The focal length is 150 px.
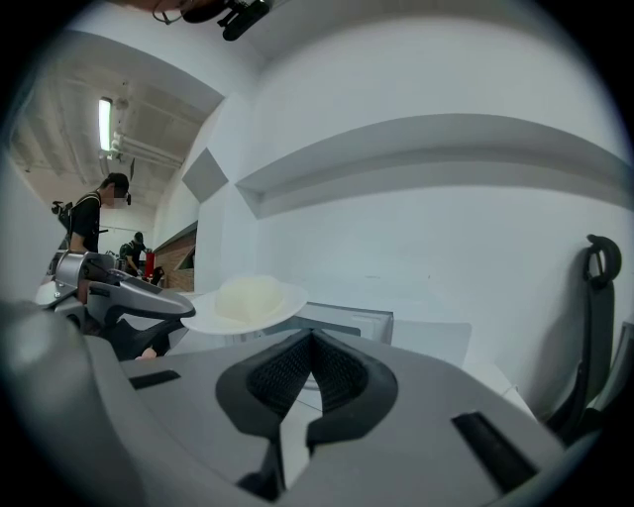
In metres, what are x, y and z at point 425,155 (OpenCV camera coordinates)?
(0.371, -0.332, 0.391)

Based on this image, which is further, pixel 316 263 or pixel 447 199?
pixel 316 263

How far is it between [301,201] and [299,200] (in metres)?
0.013

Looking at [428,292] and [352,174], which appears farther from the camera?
[352,174]

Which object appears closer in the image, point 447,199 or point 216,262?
point 447,199

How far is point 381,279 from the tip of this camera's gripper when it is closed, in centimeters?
40.1

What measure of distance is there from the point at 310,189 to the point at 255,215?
34.0 centimetres

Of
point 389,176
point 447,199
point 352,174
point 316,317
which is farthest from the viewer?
point 352,174

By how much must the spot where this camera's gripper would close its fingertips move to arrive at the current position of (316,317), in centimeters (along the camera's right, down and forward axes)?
(0.7, 5.2, 12.6)

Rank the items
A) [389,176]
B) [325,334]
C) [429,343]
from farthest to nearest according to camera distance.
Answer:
1. [389,176]
2. [429,343]
3. [325,334]

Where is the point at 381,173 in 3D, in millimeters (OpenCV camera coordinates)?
(228, -278, 464)

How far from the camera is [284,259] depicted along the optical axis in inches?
25.24

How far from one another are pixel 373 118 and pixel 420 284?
0.503 m

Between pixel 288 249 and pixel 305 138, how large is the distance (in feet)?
1.418

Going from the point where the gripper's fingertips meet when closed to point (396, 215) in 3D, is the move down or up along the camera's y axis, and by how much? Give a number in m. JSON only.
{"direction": "up", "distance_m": 0.173}

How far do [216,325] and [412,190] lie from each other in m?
0.569

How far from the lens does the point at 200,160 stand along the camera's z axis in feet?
1.883

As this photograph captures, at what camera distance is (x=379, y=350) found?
0.252 ft

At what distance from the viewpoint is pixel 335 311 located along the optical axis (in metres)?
0.218

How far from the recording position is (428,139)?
1.121ft

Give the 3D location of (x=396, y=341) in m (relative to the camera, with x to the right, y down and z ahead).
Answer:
(0.092, 0.102, 0.146)

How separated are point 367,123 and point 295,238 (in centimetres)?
48.0

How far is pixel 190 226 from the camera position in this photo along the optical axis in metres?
1.094

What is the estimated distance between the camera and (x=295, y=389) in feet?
0.271

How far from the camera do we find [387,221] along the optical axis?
1.474ft

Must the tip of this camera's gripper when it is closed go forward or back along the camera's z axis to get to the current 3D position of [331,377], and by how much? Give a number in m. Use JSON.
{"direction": "back", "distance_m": 0.025}

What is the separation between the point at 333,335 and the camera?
0.322ft
